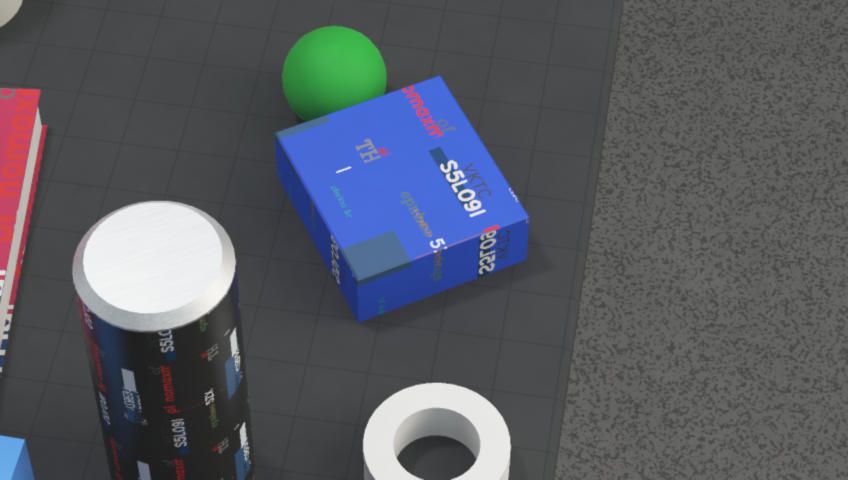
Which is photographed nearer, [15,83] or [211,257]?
[211,257]

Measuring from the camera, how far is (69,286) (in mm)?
906

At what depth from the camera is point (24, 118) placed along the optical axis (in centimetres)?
92.8

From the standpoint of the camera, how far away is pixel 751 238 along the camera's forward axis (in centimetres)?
177.0

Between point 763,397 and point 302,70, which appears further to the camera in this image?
point 763,397

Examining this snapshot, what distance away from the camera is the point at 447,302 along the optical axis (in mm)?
902

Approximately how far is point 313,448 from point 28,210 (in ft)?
0.533

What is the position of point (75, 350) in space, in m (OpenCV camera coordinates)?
(-0.134, 0.043, 0.887)

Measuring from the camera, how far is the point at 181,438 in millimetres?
786

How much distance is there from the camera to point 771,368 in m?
1.696

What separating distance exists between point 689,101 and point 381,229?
0.999 metres

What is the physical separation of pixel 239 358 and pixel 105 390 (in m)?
0.046

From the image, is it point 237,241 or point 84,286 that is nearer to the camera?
point 84,286

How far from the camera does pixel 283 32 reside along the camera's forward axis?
3.244 feet

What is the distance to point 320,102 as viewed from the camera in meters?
0.927

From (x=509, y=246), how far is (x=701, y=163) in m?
0.934

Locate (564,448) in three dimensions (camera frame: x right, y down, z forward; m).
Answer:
(0.101, 0.150, 1.653)
